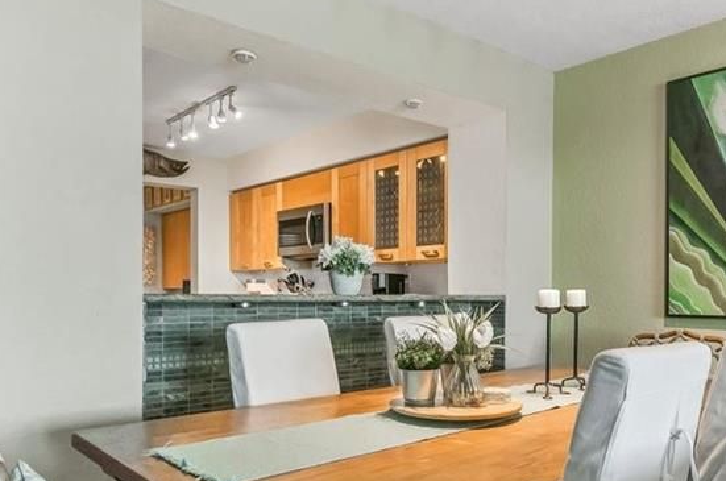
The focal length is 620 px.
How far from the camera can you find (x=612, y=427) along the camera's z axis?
1.11 meters

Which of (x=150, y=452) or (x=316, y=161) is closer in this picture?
(x=150, y=452)

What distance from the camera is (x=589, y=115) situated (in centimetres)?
370

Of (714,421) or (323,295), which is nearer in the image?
(714,421)

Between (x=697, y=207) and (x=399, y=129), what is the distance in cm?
209

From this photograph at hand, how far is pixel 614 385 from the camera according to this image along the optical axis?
43.4 inches

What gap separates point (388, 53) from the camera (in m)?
3.07

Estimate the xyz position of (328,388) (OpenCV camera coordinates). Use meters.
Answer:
(-0.13, 0.59, 2.43)

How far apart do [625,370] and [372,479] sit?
0.58 meters

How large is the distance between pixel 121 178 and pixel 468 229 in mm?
2151

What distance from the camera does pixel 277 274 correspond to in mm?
6107

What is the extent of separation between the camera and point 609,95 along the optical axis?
11.8ft

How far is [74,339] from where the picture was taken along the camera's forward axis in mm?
2109

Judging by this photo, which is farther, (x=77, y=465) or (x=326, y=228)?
(x=326, y=228)

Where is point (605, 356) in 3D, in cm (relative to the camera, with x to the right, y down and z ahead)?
(47, 22, 115)

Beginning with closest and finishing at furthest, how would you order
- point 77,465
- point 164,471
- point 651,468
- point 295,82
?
point 651,468 → point 164,471 → point 77,465 → point 295,82

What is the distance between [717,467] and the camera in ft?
4.85

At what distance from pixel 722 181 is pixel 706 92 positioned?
0.47m

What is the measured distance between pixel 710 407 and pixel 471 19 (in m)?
2.33

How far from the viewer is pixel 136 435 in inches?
69.2

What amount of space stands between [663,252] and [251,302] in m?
2.20

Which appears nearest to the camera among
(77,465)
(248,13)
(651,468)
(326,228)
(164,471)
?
(651,468)

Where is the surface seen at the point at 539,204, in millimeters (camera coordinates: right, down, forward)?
(1095, -212, 3769)
